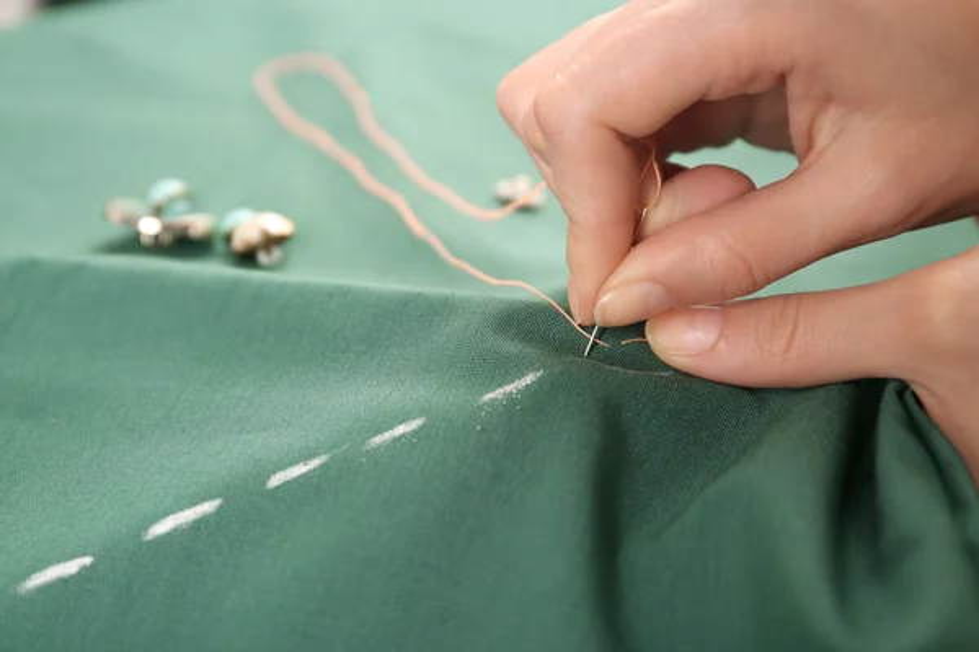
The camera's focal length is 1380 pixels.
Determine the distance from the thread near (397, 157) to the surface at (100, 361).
11.1 cm
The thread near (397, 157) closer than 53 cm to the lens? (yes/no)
yes
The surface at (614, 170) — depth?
23.1 cm
